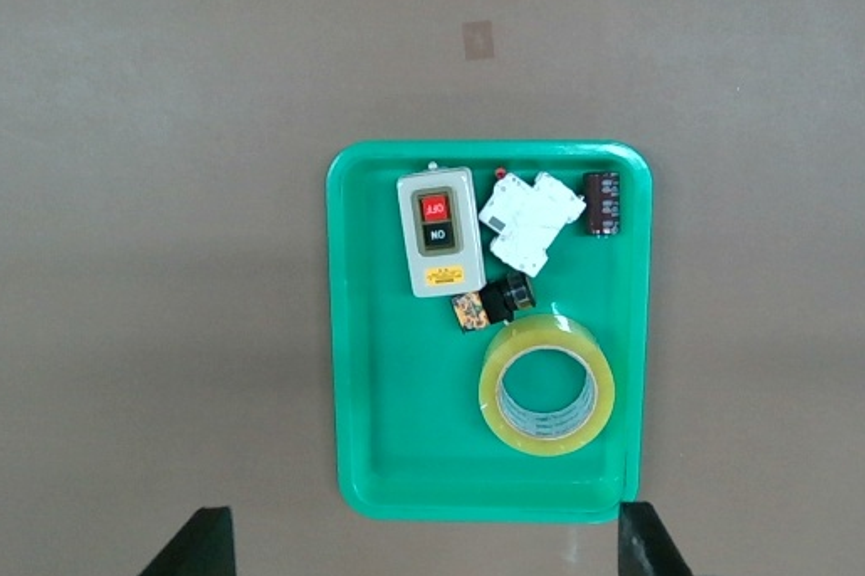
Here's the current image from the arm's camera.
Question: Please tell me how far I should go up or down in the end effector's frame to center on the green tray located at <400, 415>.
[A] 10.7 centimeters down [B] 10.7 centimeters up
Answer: A

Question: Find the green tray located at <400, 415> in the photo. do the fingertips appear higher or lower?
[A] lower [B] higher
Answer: A

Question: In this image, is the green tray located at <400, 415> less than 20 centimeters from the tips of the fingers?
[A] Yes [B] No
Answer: B

